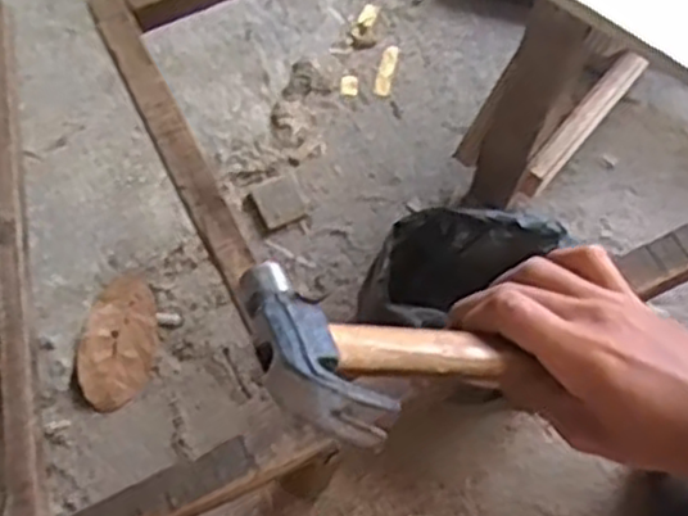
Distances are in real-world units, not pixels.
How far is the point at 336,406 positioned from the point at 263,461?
10.4cm

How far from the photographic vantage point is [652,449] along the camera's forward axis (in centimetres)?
41.3

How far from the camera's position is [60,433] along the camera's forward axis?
0.744 metres

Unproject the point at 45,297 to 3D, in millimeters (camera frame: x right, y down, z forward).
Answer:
(-255, 33, 762)

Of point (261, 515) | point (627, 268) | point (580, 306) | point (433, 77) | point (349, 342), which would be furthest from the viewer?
point (433, 77)

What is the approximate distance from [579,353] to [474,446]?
375mm

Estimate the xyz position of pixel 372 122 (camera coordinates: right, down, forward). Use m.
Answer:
(0.028, -0.131, 0.882)

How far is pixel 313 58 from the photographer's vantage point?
892mm

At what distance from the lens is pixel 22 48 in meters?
0.866

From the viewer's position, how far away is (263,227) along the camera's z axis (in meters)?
0.829

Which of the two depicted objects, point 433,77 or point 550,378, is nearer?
point 550,378

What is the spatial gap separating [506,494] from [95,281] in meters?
0.389

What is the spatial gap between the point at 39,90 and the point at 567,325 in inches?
24.13

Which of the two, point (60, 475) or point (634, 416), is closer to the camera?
point (634, 416)

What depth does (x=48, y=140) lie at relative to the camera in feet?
2.705

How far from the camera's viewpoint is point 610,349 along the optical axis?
40.6cm

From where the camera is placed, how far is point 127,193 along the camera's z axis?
80.6cm

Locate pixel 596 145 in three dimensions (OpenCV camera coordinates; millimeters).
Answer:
(235, -105, 864)

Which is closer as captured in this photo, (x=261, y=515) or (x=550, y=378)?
(x=550, y=378)

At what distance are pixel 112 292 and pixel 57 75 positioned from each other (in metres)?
0.229

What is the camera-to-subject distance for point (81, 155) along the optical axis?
81.8 centimetres

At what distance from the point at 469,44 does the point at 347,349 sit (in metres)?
0.605

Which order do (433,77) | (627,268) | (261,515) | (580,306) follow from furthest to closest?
(433,77)
(261,515)
(627,268)
(580,306)
